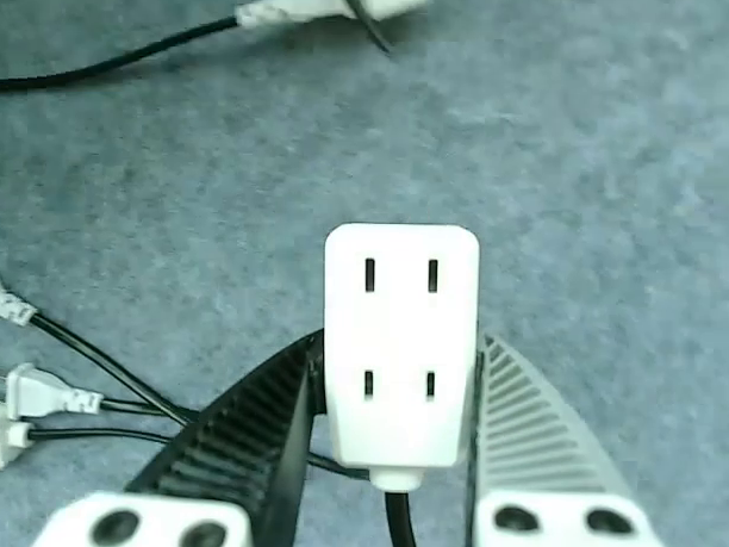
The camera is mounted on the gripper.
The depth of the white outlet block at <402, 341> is 5 in.
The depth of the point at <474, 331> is 5 in.
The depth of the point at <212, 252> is 9 in.
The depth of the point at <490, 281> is 8 in.
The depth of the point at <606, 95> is 7 in.
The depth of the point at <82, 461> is 10 in.
